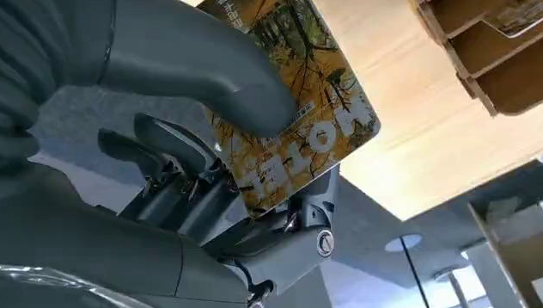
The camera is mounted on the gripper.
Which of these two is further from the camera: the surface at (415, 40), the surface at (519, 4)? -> The surface at (415, 40)
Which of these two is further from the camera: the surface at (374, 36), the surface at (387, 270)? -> The surface at (387, 270)
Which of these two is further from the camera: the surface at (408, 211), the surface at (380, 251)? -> The surface at (380, 251)
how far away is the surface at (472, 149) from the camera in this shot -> 487 mm
